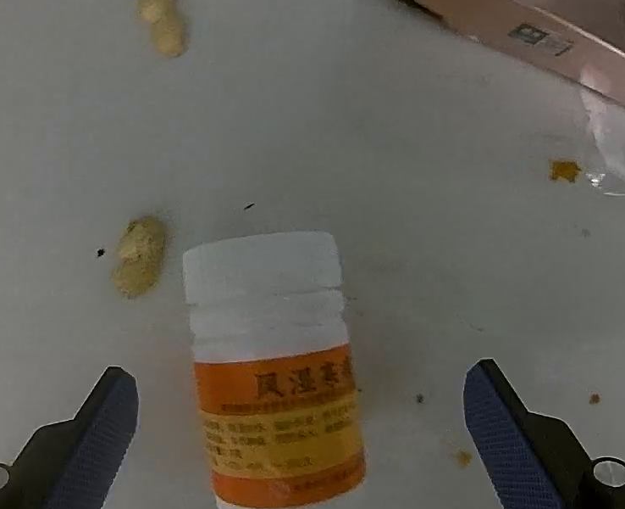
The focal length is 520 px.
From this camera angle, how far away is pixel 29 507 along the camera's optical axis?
0.07m

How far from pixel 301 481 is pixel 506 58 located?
0.561 feet

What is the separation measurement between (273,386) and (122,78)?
10.9 centimetres

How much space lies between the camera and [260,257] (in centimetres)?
12.3

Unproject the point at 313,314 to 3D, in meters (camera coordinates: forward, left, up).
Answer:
(0.125, 0.000, -0.014)

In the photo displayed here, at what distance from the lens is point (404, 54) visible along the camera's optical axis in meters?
0.18

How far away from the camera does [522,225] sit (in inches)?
7.15

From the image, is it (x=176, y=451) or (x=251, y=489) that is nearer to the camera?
(x=251, y=489)

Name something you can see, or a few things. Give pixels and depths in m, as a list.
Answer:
- white pill bottle [273,373]: 0.119 m
- pink-brown carton [558,17]: 0.163 m

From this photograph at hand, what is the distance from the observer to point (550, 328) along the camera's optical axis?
18.0cm

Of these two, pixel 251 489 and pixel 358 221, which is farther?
pixel 358 221

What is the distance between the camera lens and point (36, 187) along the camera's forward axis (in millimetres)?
147

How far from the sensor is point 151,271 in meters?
0.15

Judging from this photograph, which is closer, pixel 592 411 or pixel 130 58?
pixel 130 58

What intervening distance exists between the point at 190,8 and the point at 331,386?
0.431 ft

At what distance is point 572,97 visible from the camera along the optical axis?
0.639 ft

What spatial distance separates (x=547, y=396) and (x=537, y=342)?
0.071 feet

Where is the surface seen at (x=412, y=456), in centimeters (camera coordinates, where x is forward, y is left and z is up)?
(16.4, -3.4, -6.8)
